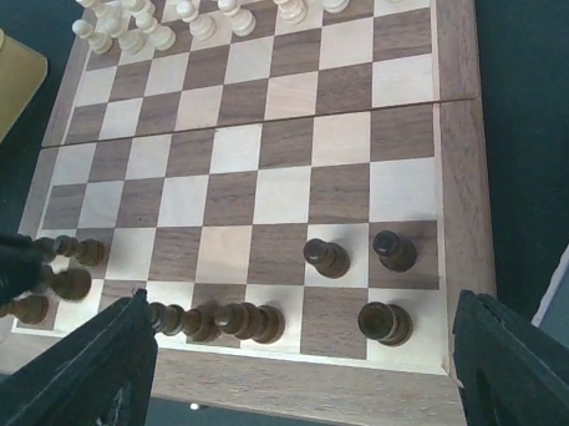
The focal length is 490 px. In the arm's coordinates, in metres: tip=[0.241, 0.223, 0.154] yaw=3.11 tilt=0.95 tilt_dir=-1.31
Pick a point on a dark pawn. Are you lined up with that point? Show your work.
Dark pawn: at (329, 258)
Going straight down, the gripper lands at: (414, 354)
Error right in the image ≈ -0.027 m
Error up in the image ≈ 0.037 m
Image right, in the arm's axes = (cos(yaw), sin(yaw)) = (cos(3.11), sin(3.11)) = (-1.000, 0.032)
Image up, in the arm's axes = (-sin(yaw), cos(yaw)) = (-0.032, -1.000)
Move = error right × image right + error up × image up = -0.027 × (-1.000, 0.032) + 0.037 × (-0.032, -1.000) = (0.026, -0.038) m
Target = tip + move = (0.241, 0.223) + (0.026, -0.038) = (0.267, 0.185) m
Distance to move = √(0.026² + (-0.038)²) = 0.046 m
Lined up (within 0.02 m)? 0.046 ≥ 0.02, so no
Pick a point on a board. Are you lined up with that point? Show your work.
Board: at (216, 152)
Going straight down, the gripper lands at: (414, 354)
Error right in the image ≈ -0.099 m
Error up in the image ≈ 0.108 m
Image right, in the arm's axes = (cos(yaw), sin(yaw)) = (cos(3.11), sin(3.11)) = (-1.000, 0.032)
Image up, in the arm's axes = (-sin(yaw), cos(yaw)) = (-0.032, -1.000)
Move = error right × image right + error up × image up = -0.099 × (-1.000, 0.032) + 0.108 × (-0.032, -1.000) = (0.096, -0.111) m
Target = tip + move = (0.241, 0.223) + (0.096, -0.111) = (0.337, 0.112) m
Distance to move = √(0.096² + (-0.111)²) = 0.147 m
Lined up (within 0.02 m)? 0.147 ≥ 0.02, so no
